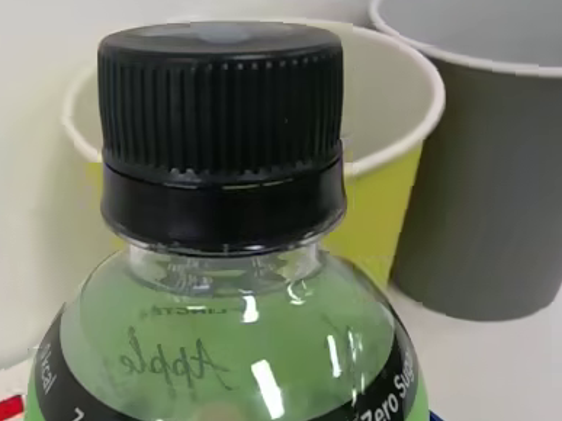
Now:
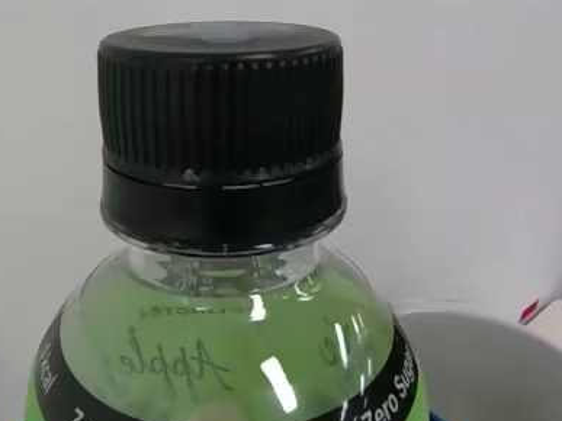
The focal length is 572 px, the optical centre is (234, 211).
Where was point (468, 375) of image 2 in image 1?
[535, 34]
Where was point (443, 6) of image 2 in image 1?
out of view
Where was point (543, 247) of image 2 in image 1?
out of view
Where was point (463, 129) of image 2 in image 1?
out of view
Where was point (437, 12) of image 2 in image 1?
out of view
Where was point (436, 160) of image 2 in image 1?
out of view
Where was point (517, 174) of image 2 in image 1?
out of view
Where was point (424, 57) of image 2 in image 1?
out of view
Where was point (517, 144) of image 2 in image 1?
out of view
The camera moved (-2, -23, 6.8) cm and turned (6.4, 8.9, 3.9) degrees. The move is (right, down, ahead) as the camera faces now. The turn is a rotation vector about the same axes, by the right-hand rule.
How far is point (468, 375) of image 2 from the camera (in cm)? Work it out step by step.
Same point in image 1: (535, 34)
Lens distortion: small
Without the rotation = (535, 34) rotated by (-6.4, -8.9, -3.9) degrees = (414, 96)
Parallax in y = 96 - 375 = -279 px
Pixels from centre = 96 - 211 = -115 px
Depth = (focal length * move down - pixels from centre * move ahead) / parallax = (572 * (-23) - (-115) * 6.8) / (-279) = (-13156 - (-782)) / (-279) = -12374 / (-279) = 44.4 cm
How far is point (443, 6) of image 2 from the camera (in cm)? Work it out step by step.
Same point in image 1: out of view, so can't triangulate
Estimated depth ~ 39.7 cm
